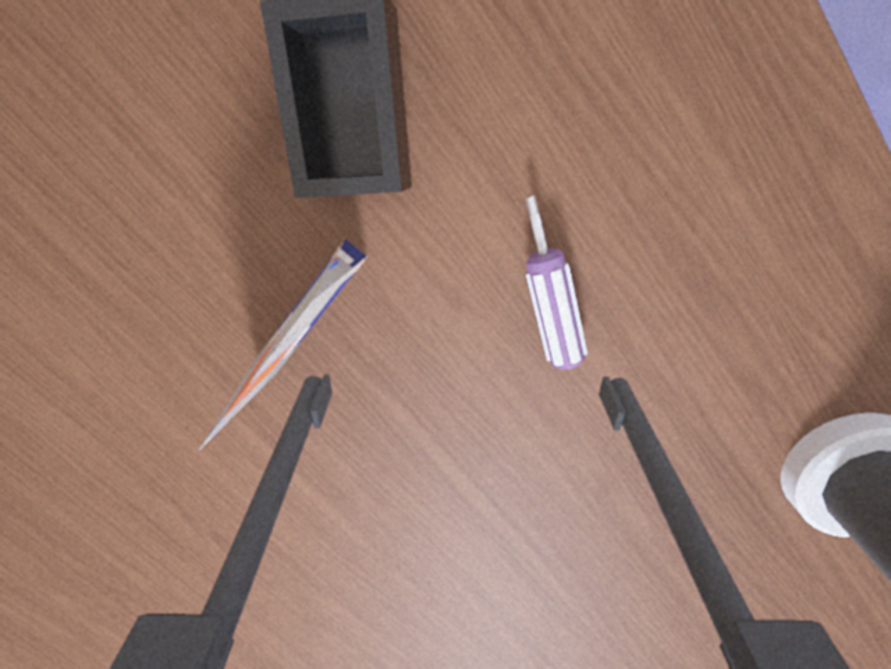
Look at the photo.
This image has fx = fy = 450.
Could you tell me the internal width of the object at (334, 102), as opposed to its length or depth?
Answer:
42 millimetres
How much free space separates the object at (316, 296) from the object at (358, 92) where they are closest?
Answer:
29 millimetres
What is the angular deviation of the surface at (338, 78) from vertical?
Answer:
90 degrees
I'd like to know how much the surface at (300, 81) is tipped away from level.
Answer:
90 degrees
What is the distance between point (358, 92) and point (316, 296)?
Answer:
122 millimetres
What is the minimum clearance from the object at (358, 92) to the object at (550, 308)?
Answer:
68 millimetres
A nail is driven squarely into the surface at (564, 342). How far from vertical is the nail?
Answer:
7 degrees
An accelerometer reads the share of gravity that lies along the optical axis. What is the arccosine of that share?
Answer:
23 degrees
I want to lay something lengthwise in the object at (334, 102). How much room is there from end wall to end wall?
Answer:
73 millimetres
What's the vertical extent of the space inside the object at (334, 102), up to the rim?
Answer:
25 millimetres
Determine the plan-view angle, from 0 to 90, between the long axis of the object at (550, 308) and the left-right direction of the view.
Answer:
73 degrees
